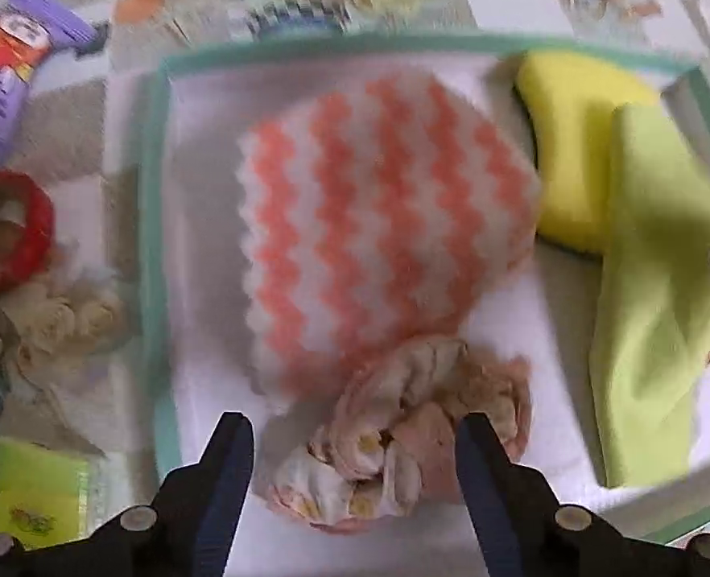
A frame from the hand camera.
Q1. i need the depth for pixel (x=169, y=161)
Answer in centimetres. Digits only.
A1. 19.6

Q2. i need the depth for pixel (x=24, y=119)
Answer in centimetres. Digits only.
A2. 20.5

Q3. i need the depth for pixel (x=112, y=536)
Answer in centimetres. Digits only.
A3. 6.7

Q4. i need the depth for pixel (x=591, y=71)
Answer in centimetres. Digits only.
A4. 20.0

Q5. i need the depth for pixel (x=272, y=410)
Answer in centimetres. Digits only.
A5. 18.0

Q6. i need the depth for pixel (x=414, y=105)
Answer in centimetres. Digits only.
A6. 14.2

